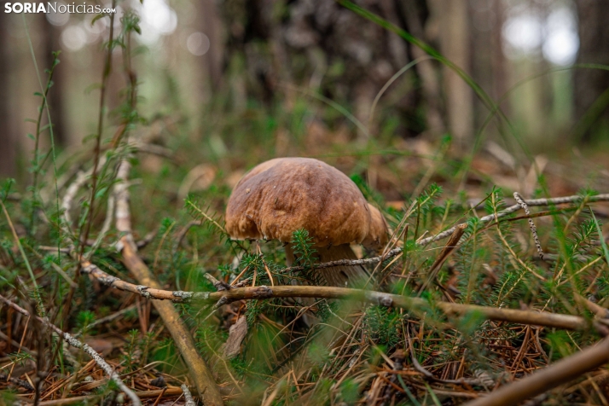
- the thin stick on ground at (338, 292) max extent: 12 in.
